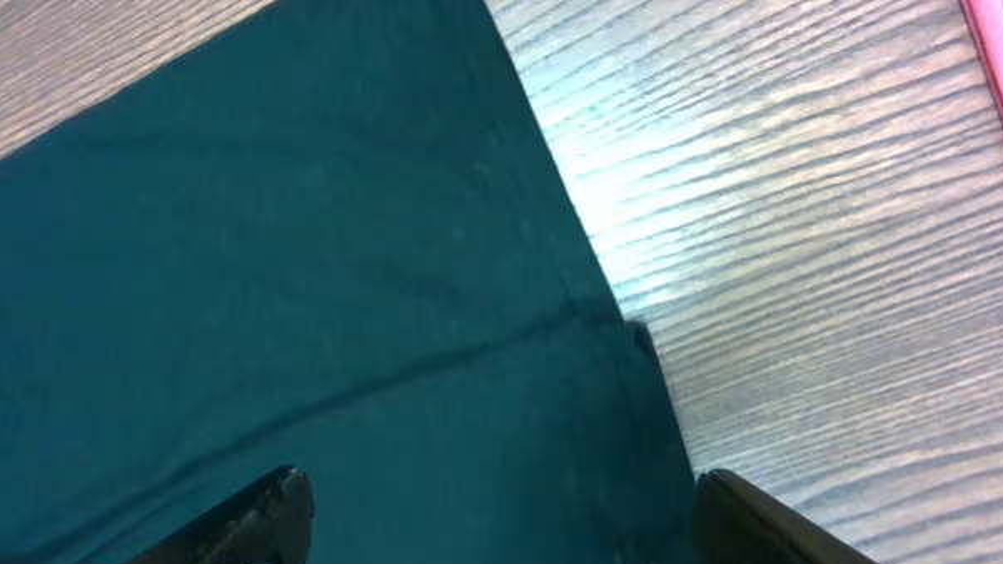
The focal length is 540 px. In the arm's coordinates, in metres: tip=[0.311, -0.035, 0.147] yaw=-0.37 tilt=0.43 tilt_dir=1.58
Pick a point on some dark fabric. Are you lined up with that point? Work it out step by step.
Dark fabric: at (289, 282)
Spot straight below the gripper: (559, 364)
Gap right in the image ≈ -0.138 m
Gap up in the image ≈ 0.037 m
Image right, in the arm's axes = (cos(yaw), sin(yaw)) = (cos(-0.37), sin(-0.37)) = (0.932, -0.362)
Image up, in the arm's axes = (-sin(yaw), cos(yaw)) = (0.362, 0.932)
Move = gap right × image right + gap up × image up = -0.138 × (0.932, -0.362) + 0.037 × (0.362, 0.932) = (-0.115, 0.084) m
Target = tip + move = (0.311, -0.035) + (-0.115, 0.084) = (0.196, 0.049) m
Distance to move = √((-0.115)² + 0.084²) = 0.142 m
Lined up (within 0.02 m)? 0.142 ≥ 0.02, so no
